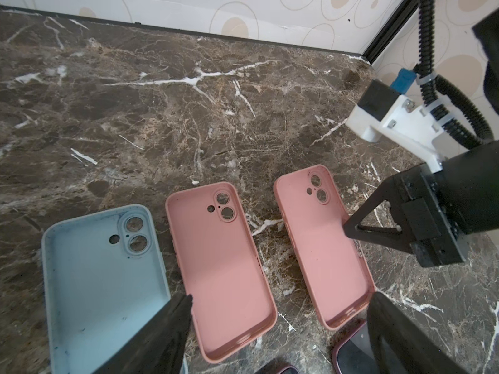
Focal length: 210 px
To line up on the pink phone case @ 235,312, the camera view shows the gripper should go down.
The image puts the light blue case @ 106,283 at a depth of 6.7 inches.
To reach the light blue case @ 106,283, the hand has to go left.
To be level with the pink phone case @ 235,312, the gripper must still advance 2.7 inches.
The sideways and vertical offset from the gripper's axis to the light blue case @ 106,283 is 5.4 inches to the left and 2.2 inches down.
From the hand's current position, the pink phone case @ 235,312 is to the left.
